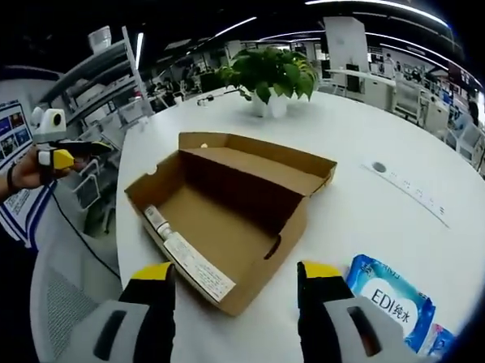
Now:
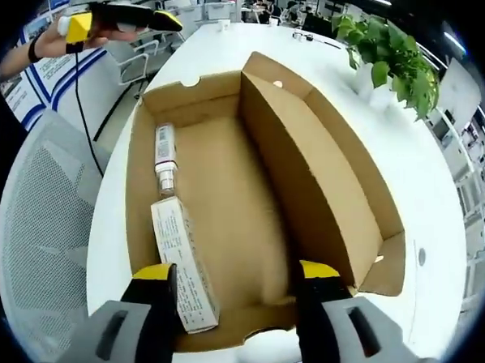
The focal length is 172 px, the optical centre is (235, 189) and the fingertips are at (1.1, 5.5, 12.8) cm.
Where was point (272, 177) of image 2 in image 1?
[234, 204]
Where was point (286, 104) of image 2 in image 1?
[215, 154]
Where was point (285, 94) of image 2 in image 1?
[212, 149]
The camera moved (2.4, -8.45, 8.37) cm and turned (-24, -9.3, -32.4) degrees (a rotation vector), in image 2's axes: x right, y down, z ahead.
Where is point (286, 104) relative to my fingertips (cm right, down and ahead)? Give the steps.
In image 1: (215, 154)
Lens distortion: too large to triangulate
Depth ≈ 20.3 cm
Right of the camera ≈ 6.9 cm
Down from the camera ≈ -11.5 cm
From the fingertips = (right, down, depth) − fingertips = (6.9, -11.5, 20.3) − (1.1, 5.5, 12.8) = (5.8, -17.0, 7.5) cm
If I closed now, would that point be between the fingertips? no
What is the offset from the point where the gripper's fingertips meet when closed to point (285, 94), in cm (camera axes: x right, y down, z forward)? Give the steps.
In image 1: (212, 149)
Lens distortion: too large to triangulate
Depth ≈ 23.3 cm
Right of the camera ≈ 7.9 cm
Down from the camera ≈ -15.1 cm
From the fingertips = (right, down, depth) − fingertips = (7.9, -15.1, 23.3) − (1.1, 5.5, 12.8) = (6.8, -20.6, 10.5) cm
If I closed now, would that point be between the fingertips? no
